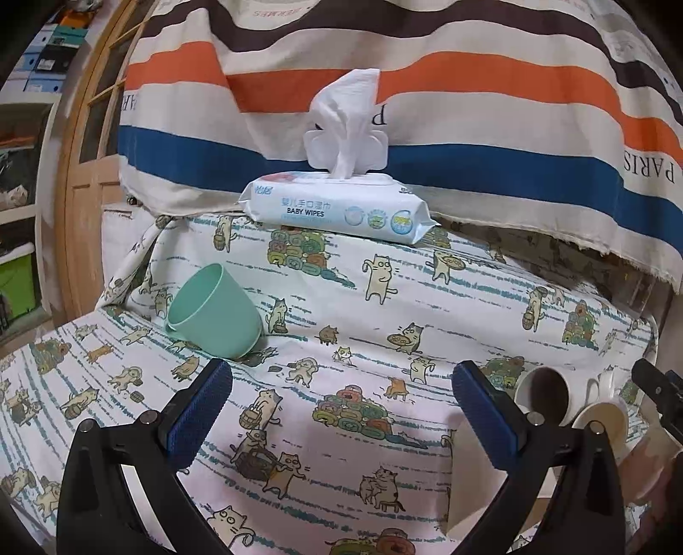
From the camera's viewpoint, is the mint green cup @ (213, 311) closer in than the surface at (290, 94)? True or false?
true
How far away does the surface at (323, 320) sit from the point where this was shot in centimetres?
30.1 cm
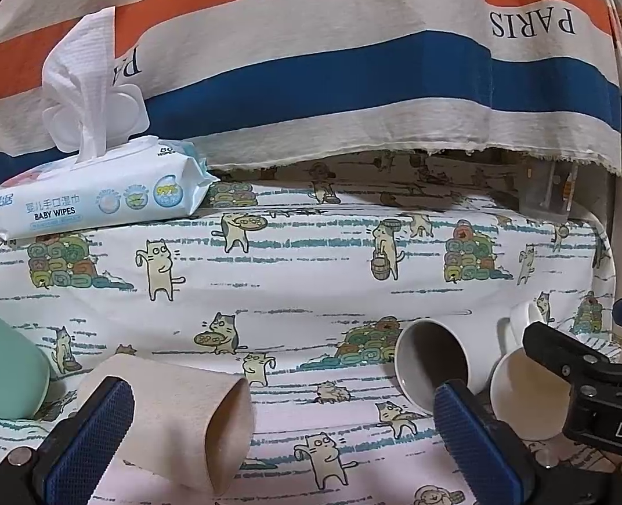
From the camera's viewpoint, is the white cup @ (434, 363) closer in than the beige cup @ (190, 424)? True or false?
false
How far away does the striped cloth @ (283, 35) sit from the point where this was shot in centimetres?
30.3 cm
